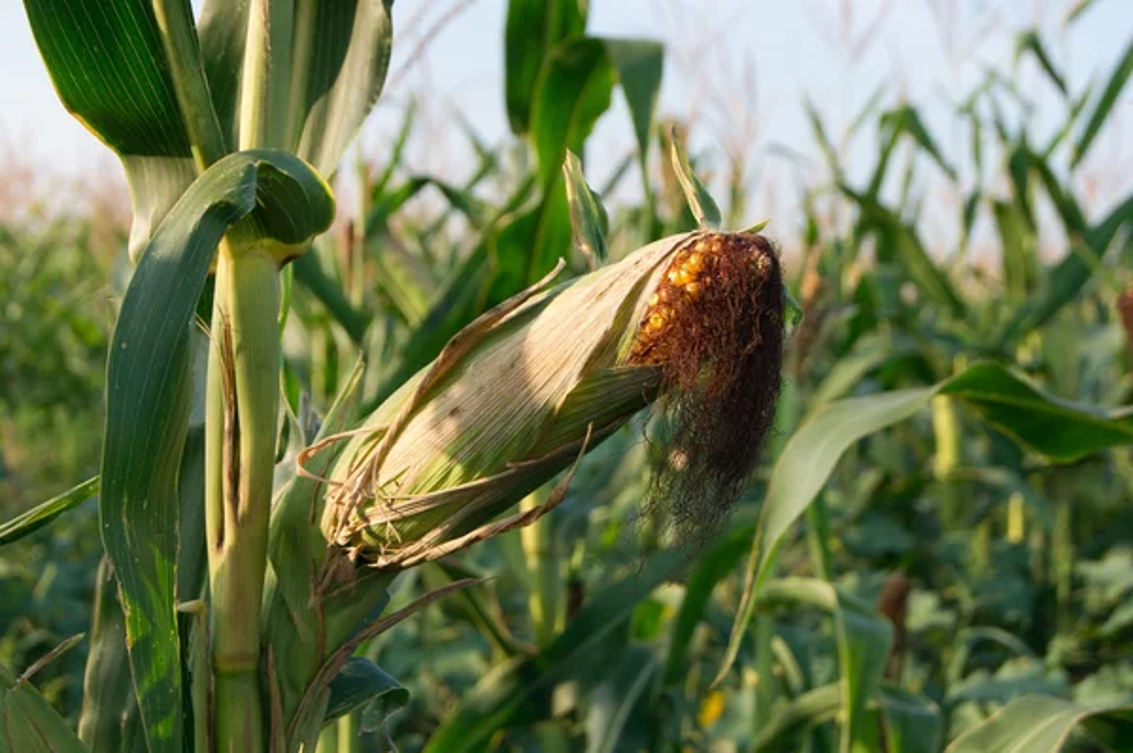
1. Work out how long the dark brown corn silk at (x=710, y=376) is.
0.120 m
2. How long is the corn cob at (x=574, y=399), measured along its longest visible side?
0.194 m
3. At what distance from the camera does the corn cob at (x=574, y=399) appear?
0.701 m
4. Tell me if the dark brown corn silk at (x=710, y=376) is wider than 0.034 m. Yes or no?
Yes
